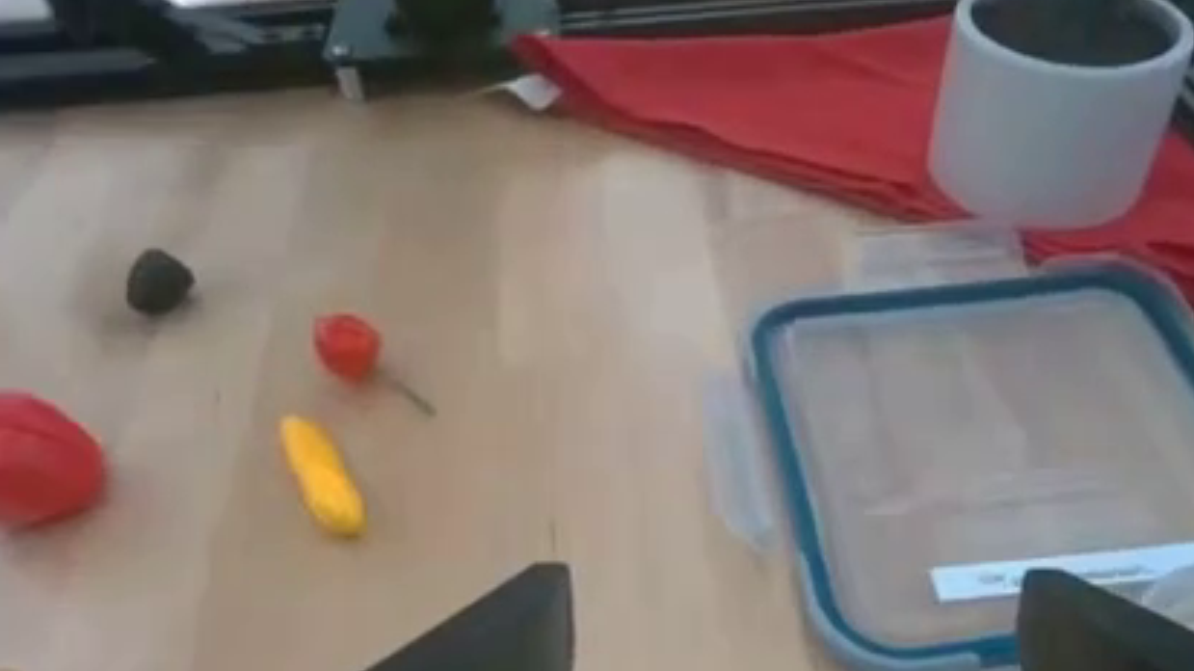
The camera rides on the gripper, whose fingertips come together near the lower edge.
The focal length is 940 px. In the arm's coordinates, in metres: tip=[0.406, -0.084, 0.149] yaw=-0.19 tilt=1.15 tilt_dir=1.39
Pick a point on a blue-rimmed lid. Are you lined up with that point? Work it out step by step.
Blue-rimmed lid: pixel (1013, 435)
Going straight down, the gripper lands: below the picture
Gap right in the picture ≈ 0.099 m
Gap up in the picture ≈ 0.185 m
Picture right, in the arm's axes = (cos(yaw), sin(yaw)) = (cos(-0.19), sin(-0.19)) = (0.982, -0.189)
Picture up, in the arm's axes = (-sin(yaw), cos(yaw)) = (0.189, 0.982)
Move = gap right * picture right + gap up * picture up = 0.099 * (0.982, -0.189) + 0.185 * (0.189, 0.982) = (0.132, 0.163) m
Goal = tip + move = (0.406, -0.084) + (0.132, 0.163) = (0.538, 0.079) m
Length of the move = sqrt(0.132^2 + 0.163^2) = 0.210 m
Lined up (within 0.02 m)? 0.210 >= 0.02, so no
